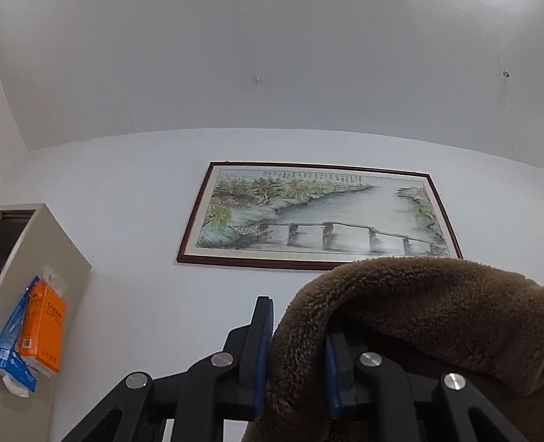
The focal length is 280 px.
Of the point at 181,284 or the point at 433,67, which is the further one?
the point at 433,67

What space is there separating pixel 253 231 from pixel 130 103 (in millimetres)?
1597

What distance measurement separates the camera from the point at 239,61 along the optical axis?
1.71 m

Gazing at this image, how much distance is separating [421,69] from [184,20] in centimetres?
165.0

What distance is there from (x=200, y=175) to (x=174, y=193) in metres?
0.20

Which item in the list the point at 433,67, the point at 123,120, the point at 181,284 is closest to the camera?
the point at 181,284

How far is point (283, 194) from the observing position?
4.944 ft

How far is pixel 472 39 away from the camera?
128.7 cm

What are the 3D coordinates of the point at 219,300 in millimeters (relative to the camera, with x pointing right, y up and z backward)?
(-211, -309, -1075)

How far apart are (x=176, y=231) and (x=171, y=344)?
22.87 inches

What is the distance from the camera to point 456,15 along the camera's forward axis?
120.3cm

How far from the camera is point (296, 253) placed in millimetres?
1227

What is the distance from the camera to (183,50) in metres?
1.66

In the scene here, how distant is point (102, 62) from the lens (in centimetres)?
170.4

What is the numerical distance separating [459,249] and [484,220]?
0.39 meters

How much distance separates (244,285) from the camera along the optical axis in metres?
1.12

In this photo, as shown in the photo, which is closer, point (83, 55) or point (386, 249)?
point (386, 249)

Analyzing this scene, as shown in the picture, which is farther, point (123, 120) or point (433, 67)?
point (123, 120)

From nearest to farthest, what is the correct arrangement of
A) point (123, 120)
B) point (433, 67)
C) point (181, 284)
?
1. point (181, 284)
2. point (433, 67)
3. point (123, 120)

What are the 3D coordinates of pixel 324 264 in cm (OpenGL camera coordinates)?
(22.3, -18.6, -118.2)

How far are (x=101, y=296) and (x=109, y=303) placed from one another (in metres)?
0.06

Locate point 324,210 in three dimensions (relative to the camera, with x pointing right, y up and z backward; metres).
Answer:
(0.262, 0.051, -1.410)

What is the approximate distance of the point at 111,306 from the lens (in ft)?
3.40
